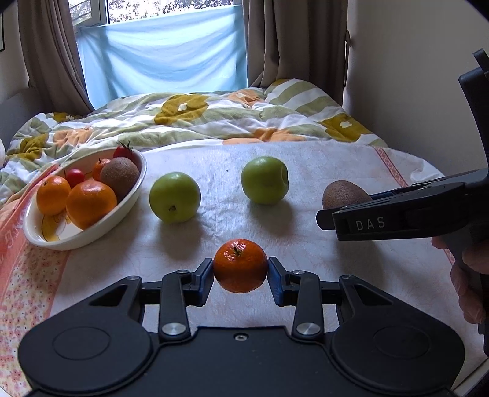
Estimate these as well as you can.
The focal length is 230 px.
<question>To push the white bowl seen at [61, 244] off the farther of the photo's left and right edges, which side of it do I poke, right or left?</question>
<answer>Left.</answer>
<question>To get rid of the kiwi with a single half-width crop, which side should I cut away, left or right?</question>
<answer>Right.</answer>
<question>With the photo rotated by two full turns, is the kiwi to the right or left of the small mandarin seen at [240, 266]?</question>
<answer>Right.</answer>
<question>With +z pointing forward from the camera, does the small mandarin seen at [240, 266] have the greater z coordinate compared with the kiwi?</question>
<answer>No.</answer>
